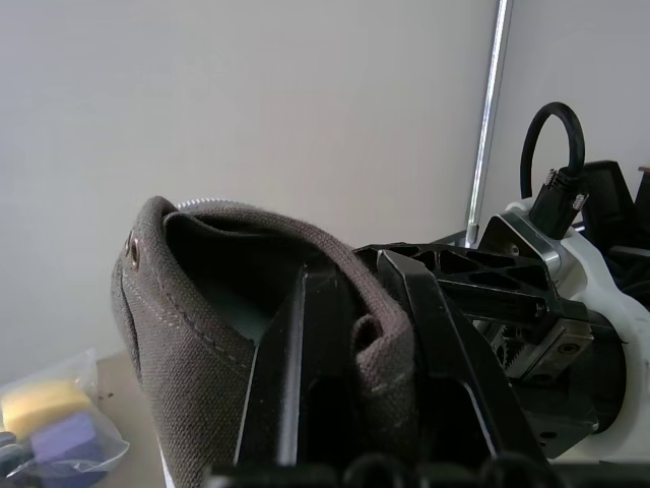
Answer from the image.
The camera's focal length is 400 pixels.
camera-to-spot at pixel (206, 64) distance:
54.8 cm
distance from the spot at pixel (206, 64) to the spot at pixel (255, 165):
16.1 cm
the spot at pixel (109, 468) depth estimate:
37.3 cm
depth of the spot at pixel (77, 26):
44.3 cm
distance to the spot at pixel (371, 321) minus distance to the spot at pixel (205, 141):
-50.8 cm
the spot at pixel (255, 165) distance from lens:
64.0 cm
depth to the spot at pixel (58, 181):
47.7 cm
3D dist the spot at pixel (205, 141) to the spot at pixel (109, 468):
41.5 cm
